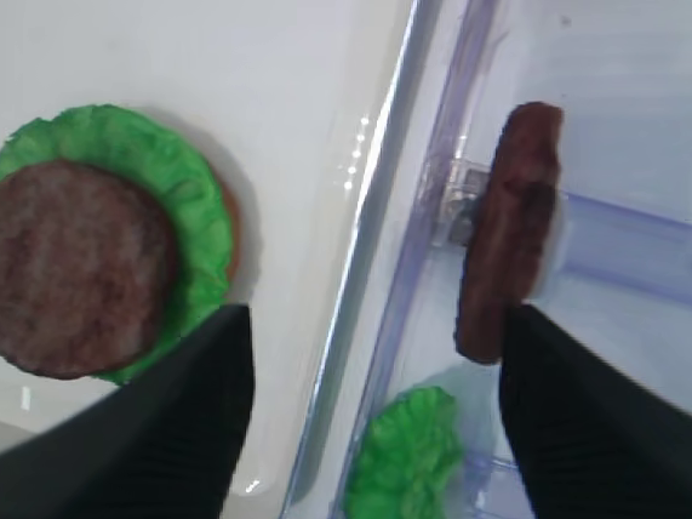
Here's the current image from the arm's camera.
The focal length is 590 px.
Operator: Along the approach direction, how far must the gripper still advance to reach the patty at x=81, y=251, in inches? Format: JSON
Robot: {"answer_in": 4.4}
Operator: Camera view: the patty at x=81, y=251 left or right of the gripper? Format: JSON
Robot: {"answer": "left"}
